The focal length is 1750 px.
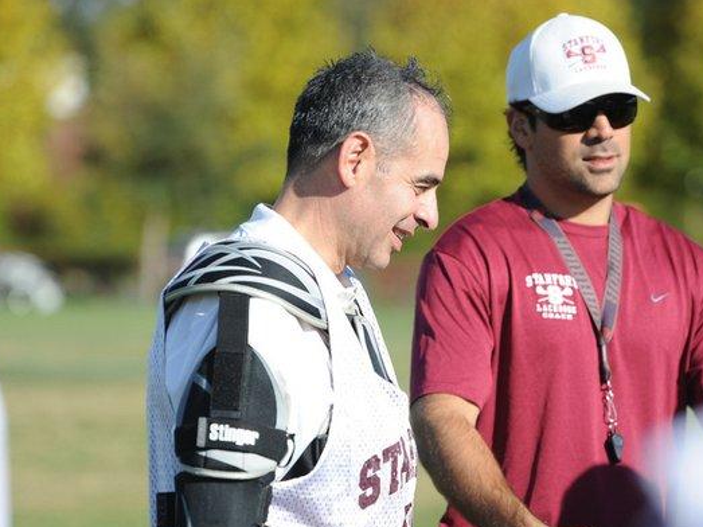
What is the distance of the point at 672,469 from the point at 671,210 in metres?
56.3

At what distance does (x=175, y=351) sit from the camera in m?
3.40

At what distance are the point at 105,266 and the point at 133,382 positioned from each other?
32.2m

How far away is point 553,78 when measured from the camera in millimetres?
5111

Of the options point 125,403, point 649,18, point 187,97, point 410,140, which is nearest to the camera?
point 410,140

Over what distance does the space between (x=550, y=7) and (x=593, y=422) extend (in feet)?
172

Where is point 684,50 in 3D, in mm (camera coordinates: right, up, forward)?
(11354, 7257, 59740)

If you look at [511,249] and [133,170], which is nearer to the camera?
[511,249]

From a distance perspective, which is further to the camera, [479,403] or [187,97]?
[187,97]

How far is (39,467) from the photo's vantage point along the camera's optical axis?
15.8 meters

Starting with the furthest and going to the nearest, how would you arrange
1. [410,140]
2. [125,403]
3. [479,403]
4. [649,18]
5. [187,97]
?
[649,18] → [187,97] → [125,403] → [479,403] → [410,140]

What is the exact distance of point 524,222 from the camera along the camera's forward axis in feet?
16.8

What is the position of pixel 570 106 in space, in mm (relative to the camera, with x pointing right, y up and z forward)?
(632, 452, 5060)

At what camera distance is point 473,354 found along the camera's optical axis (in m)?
4.79

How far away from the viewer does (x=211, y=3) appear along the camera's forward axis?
5754 cm

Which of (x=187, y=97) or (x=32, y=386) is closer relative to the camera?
(x=32, y=386)

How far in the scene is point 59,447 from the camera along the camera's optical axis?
17354 millimetres

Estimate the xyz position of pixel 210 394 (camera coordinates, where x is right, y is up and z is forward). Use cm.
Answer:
(-26, -24, 327)

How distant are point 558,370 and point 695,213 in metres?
57.2

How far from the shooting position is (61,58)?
189ft

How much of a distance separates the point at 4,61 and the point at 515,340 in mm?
48672

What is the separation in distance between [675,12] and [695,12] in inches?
198

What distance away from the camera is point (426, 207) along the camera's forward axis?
12.8 ft
